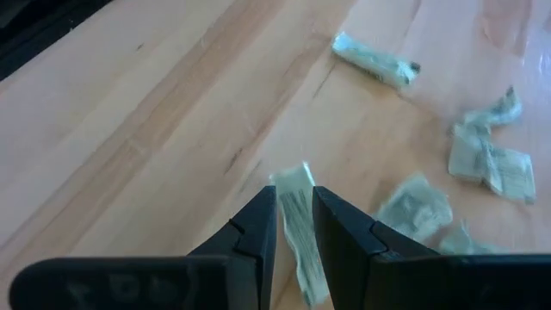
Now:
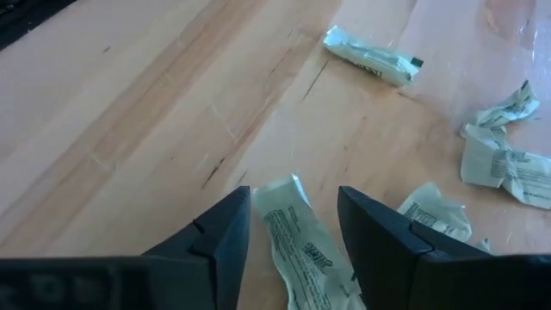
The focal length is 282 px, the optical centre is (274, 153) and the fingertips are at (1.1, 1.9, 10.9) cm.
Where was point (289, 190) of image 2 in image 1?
[300, 176]
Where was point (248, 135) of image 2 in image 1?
[263, 129]
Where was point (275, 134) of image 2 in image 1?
[288, 129]
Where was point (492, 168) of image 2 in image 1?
[474, 162]
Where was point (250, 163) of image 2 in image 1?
[266, 153]
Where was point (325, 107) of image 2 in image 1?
[331, 105]
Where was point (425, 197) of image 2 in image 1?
[415, 186]
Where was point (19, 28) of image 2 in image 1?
[62, 27]
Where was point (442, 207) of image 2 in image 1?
[428, 194]
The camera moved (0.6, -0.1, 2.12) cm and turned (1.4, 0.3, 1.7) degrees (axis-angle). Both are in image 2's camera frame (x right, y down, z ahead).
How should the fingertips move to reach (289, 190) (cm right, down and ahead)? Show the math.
In image 1: (300, 176)
Lens distortion: small
Corrected for the turn = (300, 176) rotated by (-1.4, -0.3, -1.7) degrees = (299, 182)
Shift in x = 299 - 289 = 10 px
Pixels from centre = 299 - 274 = 25 px
Depth = (focal length * move right - pixels from centre * move ahead) / shift = (282 * 0.6 - 25 * 2.12) / 10 = (169.2 - 53) / 10 = 116.2 / 10 = 11.6 cm
Right of the camera = (x - centre x) * depth / focal length = (289 - 274) * 11.6 / 282 = 0.6 cm
Down from the camera = (y - centre y) * depth / focal length = (190 - 153) * 11.6 / 282 = 1.5 cm
Offset = (right, down, depth) - fingertips = (0.6, 1.5, 11.6) - (1.1, 1.9, 10.9) = (-0.5, -0.4, 0.7) cm
Between the fingers? maybe
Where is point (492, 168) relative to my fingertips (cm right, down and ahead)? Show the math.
In image 1: (474, 162)
Lens distortion: small
Corrected for the turn = (474, 162) rotated by (-1.4, -0.3, -1.7) degrees = (472, 163)
Shift in x = 472 - 492 = -20 px
Pixels from centre = 472 - 274 = 198 px
Depth = (focal length * move right - pixels from centre * move ahead) / shift = (282 * 0.6 - 198 * 2.12) / (-20) = (169.2 - 419.76) / (-20) = -250.56 / (-20) = 12.5 cm
Right of the camera: about 9.8 cm
Down from the camera: about 0.7 cm
Offset = (right, down, depth) - fingertips = (9.8, 0.7, 12.5) - (1.1, 1.9, 10.9) = (8.7, -1.2, 1.6) cm
Between the fingers? no
